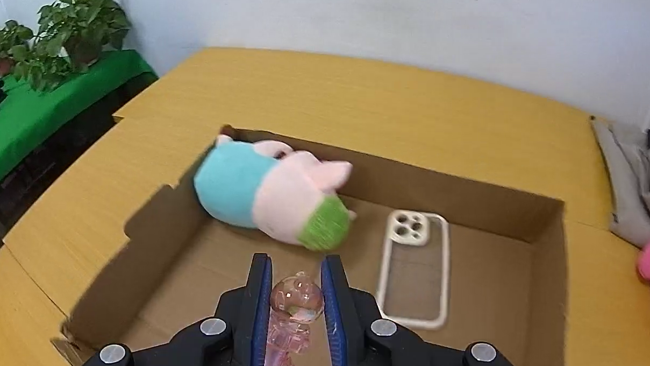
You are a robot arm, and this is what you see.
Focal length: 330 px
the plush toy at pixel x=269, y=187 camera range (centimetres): 34.7
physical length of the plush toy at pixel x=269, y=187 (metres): 0.183
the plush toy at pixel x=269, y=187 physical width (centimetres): 10.1
